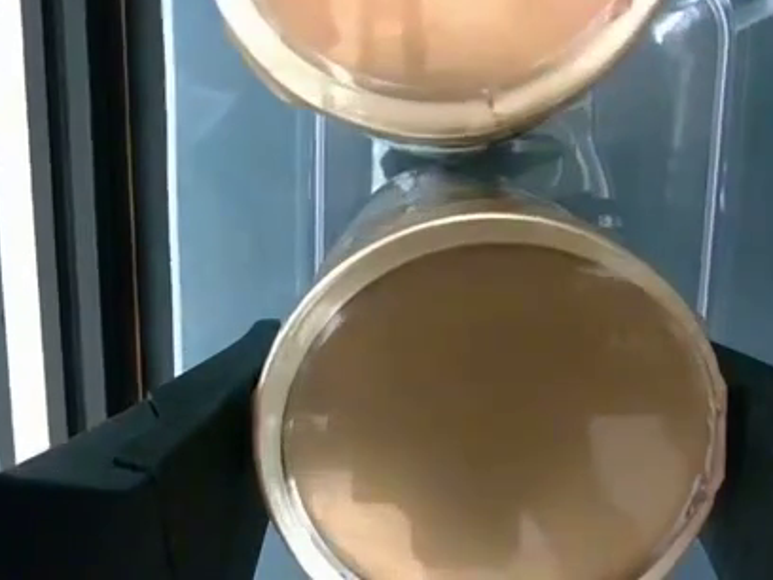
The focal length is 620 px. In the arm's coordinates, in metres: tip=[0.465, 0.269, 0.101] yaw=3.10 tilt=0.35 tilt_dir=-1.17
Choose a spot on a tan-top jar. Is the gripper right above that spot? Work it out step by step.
Tan-top jar: pixel (487, 410)
Going straight down, the gripper lands at: (464, 350)
Error right in the picture ≈ 0.006 m
Error up in the picture ≈ 0.000 m
Picture right, in the arm's axes = (cos(yaw), sin(yaw)) = (cos(3.10), sin(3.10)) = (-0.999, 0.042)
Picture up, in the arm's axes = (-sin(yaw), cos(yaw)) = (-0.042, -0.999)
Move = error right × picture right + error up × picture up = 0.006 × (-0.999, 0.042) + 0.000 × (-0.042, -0.999) = (-0.006, 0.000) m
Goal = tip + move = (0.465, 0.269) + (-0.006, 0.000) = (0.459, 0.269) m
Distance to move = √((-0.006)² + 0.000²) = 0.006 m
Lined up (within 0.02 m)? 0.006 < 0.02, so yes
